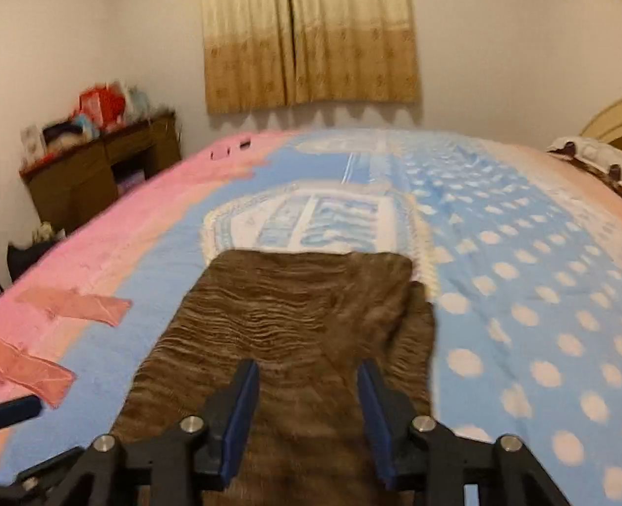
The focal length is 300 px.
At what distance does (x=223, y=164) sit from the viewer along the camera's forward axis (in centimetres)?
80.4

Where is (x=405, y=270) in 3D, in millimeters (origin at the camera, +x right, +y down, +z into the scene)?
(83, 14, 256)

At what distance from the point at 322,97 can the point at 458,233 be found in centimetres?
175.1

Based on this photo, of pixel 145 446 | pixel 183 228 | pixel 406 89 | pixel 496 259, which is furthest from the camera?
pixel 406 89

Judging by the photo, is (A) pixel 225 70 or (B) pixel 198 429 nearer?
(B) pixel 198 429

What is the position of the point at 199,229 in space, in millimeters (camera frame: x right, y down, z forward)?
(-171, -39, 441)

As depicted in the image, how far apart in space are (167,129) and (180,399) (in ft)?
7.62

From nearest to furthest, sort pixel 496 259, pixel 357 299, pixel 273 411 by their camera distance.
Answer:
pixel 273 411
pixel 357 299
pixel 496 259

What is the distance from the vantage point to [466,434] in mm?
153

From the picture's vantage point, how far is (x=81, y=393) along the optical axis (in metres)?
0.19

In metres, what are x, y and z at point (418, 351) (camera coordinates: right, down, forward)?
(0.077, 0.069, 0.197)

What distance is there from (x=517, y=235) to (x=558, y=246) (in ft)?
0.24

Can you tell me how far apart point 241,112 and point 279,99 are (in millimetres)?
333

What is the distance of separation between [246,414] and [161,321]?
23.4 centimetres

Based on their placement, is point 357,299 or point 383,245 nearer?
point 357,299

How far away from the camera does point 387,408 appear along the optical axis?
0.258 feet

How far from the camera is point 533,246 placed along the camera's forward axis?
0.34m

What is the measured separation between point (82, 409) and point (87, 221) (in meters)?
1.61

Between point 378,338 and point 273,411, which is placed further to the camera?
point 378,338

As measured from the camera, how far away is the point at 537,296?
0.850 feet

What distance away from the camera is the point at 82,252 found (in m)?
0.43

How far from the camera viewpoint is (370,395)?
8.9 cm

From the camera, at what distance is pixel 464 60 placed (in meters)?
1.50
